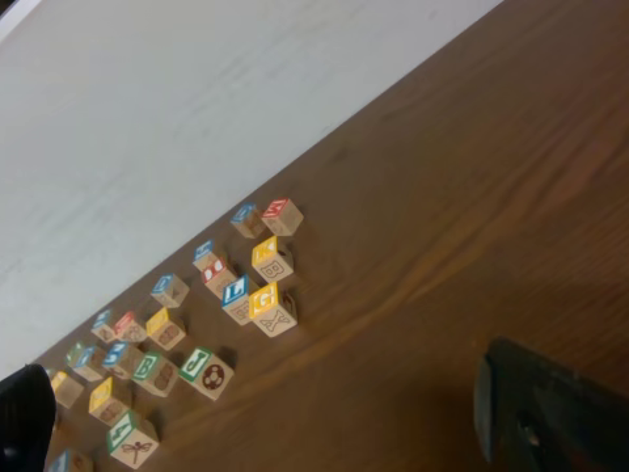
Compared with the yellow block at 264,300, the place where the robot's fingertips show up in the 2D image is lower.
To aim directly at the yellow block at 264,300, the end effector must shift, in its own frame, down.
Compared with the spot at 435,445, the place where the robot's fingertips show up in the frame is higher.
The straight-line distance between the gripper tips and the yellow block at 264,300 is 268 mm.
